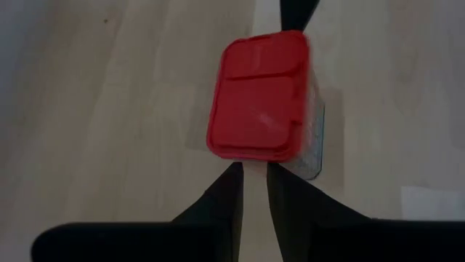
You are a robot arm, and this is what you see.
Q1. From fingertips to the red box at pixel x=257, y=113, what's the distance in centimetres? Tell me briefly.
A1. Around 2.8 cm, I'd say.

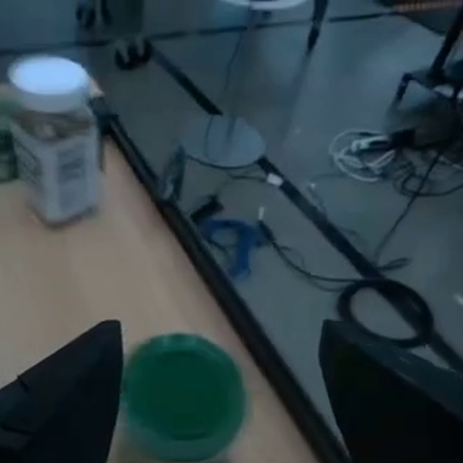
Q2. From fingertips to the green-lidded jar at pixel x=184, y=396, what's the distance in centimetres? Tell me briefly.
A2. Around 4.4 cm, I'd say.

